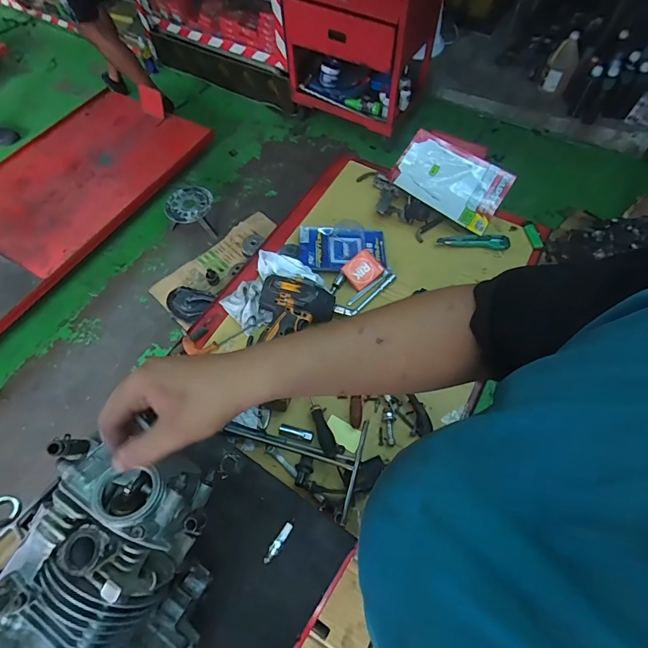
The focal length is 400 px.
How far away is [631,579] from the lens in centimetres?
16.7

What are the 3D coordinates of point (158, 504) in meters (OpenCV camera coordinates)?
(-0.147, 0.160, 0.360)

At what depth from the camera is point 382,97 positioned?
6.694 ft

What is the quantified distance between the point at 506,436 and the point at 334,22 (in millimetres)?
2009

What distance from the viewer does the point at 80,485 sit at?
36.3 centimetres

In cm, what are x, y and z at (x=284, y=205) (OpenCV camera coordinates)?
(-19.7, -59.2, 202.5)

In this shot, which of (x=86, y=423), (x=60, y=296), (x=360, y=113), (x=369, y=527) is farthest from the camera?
(x=360, y=113)

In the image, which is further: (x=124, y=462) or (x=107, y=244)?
(x=107, y=244)

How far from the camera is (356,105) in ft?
6.84

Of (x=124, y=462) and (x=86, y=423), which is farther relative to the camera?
(x=86, y=423)

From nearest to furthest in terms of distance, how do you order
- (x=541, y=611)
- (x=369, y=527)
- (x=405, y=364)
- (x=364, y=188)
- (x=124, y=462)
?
(x=541, y=611) < (x=124, y=462) < (x=405, y=364) < (x=369, y=527) < (x=364, y=188)

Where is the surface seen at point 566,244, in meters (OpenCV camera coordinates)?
(1.091, -0.360, 1.822)

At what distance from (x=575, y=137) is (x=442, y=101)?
746 millimetres

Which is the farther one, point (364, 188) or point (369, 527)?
point (364, 188)

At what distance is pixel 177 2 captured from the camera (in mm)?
2236

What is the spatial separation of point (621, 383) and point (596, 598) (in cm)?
10.3

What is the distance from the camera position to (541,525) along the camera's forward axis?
217 mm

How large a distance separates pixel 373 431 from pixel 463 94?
228.7cm

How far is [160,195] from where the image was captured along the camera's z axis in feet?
6.54

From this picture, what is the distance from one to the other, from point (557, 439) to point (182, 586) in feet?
1.49

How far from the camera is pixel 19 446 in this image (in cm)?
146.8

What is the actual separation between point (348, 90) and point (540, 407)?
220.5 centimetres

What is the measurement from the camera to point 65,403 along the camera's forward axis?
1519mm
